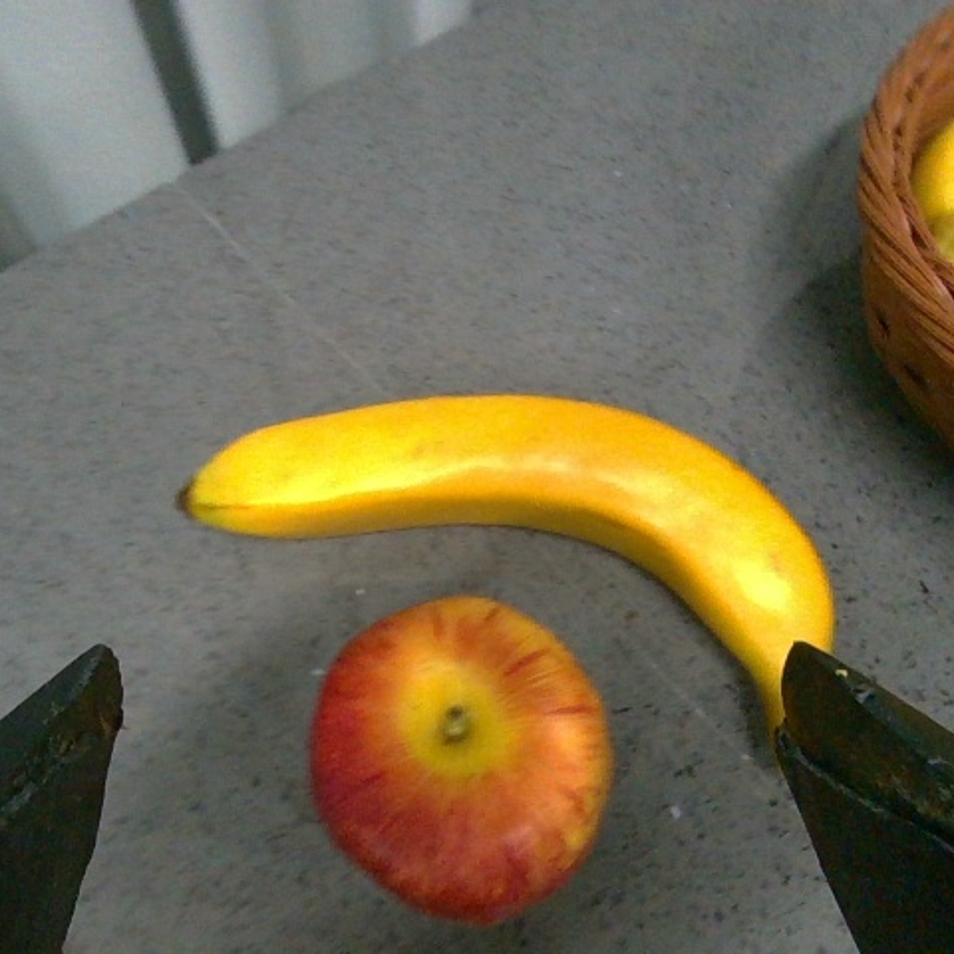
How far are you from the banana near (601, 476)? Measure from the fingertips. Roughly is fine.
about 126mm
so is the brown wicker basket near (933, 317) left of the tool tip or what
Answer yes or no.
no
how much further does the gripper need to advance to be level with the brown wicker basket
Roughly is fine.
about 122mm
Report the brown wicker basket's offset above or below the gripper's aim line in the end effector's frame. Roughly is fine.
up: 6mm
